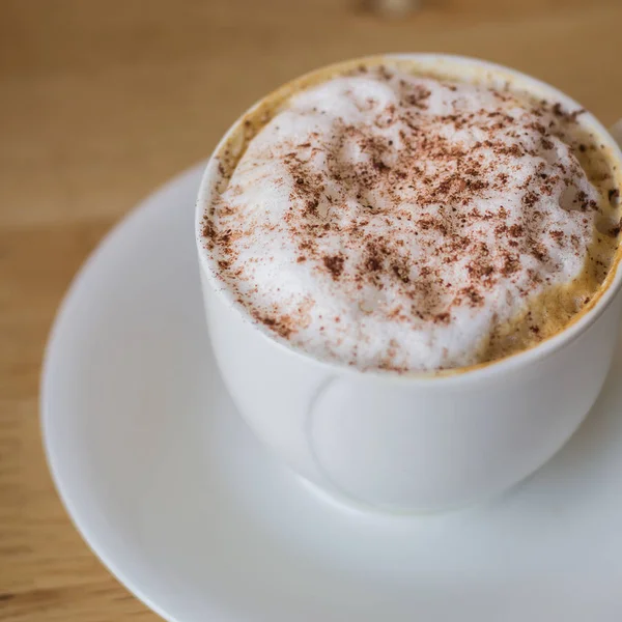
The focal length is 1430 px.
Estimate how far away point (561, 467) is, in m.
0.30
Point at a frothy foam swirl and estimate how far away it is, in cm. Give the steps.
Pixel: (401, 219)
Endpoints: (211, 247), (594, 188)
Size in the image = √((594 − 211)² + (247 − 188)²) = 388 px
Actual size ≈ 7.5 cm
Depth = focal length × actual size / size in the image = 1430 × 7.5 / 388 = 27.6 cm
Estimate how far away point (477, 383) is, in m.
0.25
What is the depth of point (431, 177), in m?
0.29
